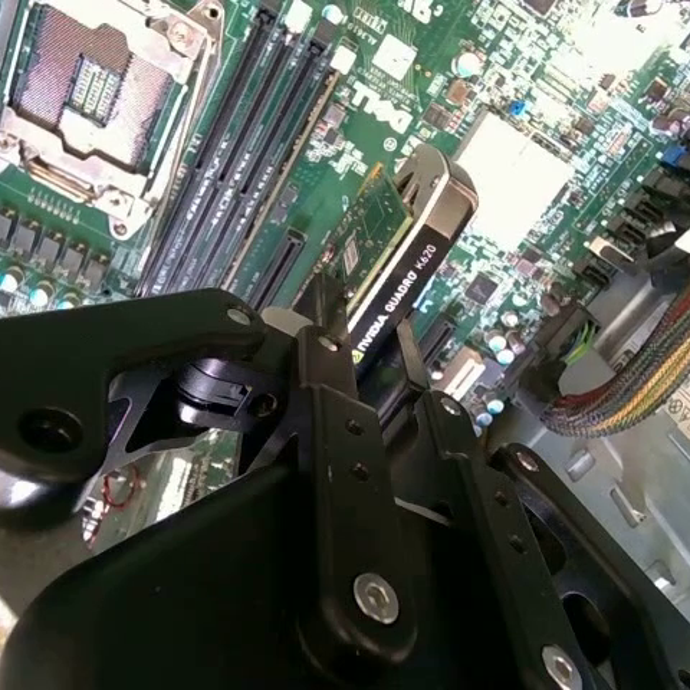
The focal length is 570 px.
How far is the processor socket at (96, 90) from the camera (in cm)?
20.9
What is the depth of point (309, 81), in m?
0.218
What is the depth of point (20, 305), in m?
0.261
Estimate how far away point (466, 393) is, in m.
0.288
